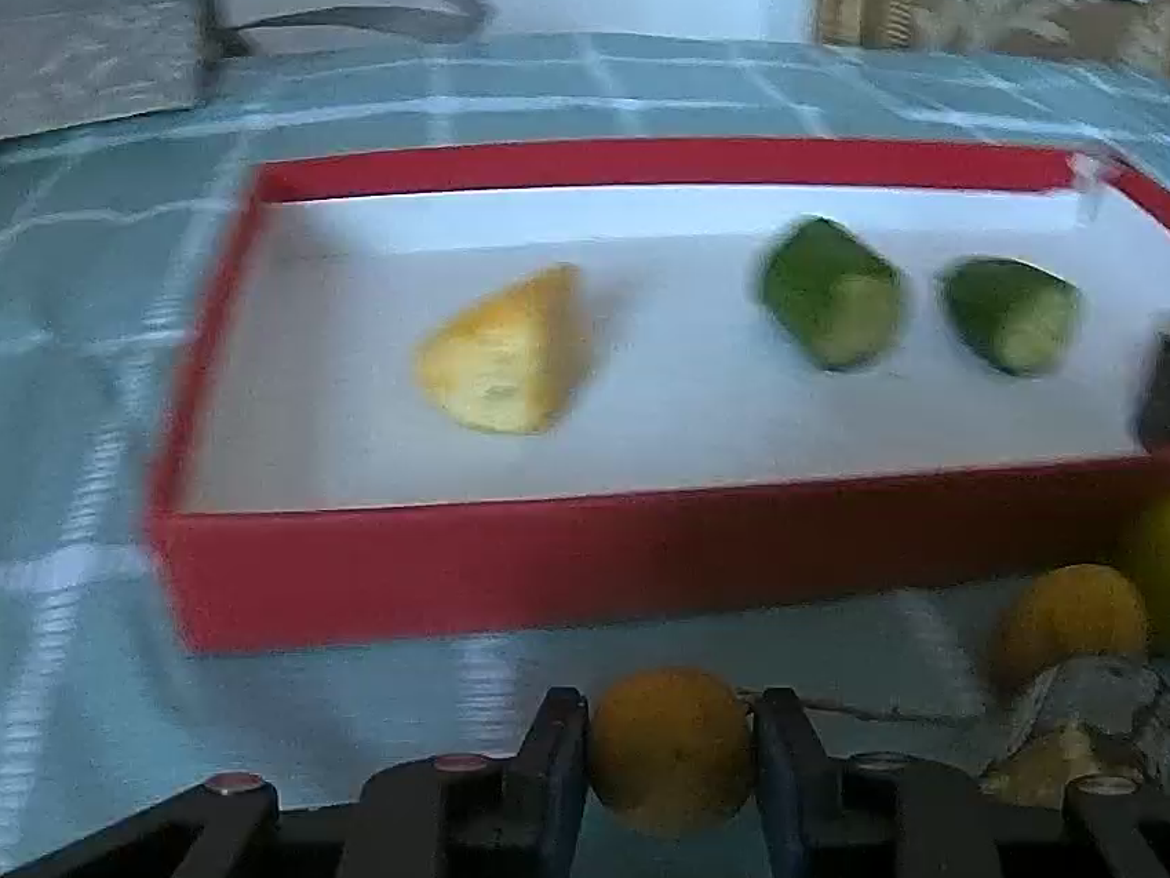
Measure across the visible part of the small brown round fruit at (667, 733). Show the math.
True size ≈ 2.2 cm
Opposite edges: (661, 669), (678, 835)
Size in the image = √((678 - 661)² + (835 - 669)²) = 167 px
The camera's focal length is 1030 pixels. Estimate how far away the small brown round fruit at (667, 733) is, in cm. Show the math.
Depth = focal length · true size / size in the image = 1030 · 2.2 / 167 = 13.6 cm
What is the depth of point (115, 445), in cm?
23.0
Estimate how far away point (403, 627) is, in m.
0.182
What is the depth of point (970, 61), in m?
0.656
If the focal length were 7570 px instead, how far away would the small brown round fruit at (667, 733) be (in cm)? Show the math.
Depth = focal length · true size / size in the image = 7570 · 2.2 / 167 = 99.7 cm
